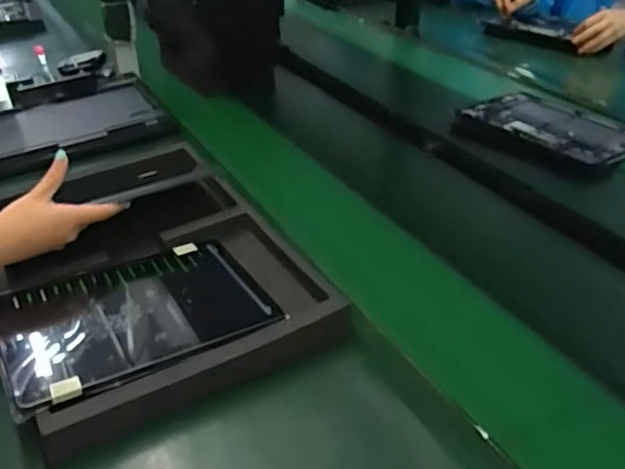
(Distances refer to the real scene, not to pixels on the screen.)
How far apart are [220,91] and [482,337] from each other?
0.80 m

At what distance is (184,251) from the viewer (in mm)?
698

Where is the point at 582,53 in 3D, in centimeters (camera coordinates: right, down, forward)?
(56.4, -38.0, 134.6)

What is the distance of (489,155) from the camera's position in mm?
1016

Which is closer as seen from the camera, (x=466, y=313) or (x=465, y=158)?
(x=466, y=313)

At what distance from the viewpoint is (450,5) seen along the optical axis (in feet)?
5.73

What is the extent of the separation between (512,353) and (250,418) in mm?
246

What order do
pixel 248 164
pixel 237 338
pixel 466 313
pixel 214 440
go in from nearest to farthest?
1. pixel 214 440
2. pixel 237 338
3. pixel 466 313
4. pixel 248 164

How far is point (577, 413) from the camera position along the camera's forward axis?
53.4 cm

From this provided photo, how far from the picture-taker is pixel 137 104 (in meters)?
1.05

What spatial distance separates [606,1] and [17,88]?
1.29 m

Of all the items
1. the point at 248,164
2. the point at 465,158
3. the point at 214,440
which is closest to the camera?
the point at 214,440

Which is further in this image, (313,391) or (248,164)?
(248,164)

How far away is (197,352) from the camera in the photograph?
561 millimetres

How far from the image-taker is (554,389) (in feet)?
1.80

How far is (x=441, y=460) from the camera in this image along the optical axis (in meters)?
0.51

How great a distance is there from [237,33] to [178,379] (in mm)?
803

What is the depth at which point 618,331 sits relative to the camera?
0.72 metres

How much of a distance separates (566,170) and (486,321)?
0.42 metres

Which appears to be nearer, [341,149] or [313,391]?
[313,391]

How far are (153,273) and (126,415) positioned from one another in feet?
0.67

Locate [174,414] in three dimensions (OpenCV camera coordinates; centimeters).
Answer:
(-12.1, 15.7, 53.7)

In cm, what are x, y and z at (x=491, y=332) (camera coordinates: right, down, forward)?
(17.1, 9.4, 61.2)
